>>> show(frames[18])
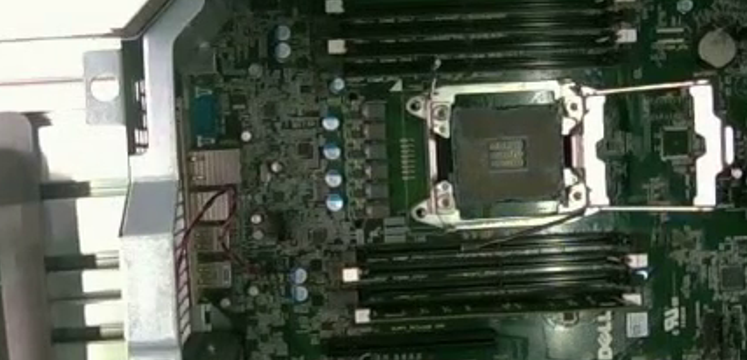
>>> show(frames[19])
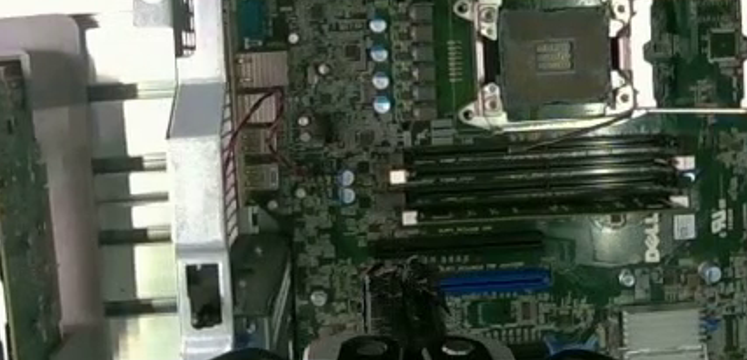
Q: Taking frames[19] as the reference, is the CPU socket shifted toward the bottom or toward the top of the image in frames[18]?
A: toward the bottom
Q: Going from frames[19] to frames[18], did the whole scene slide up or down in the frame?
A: down
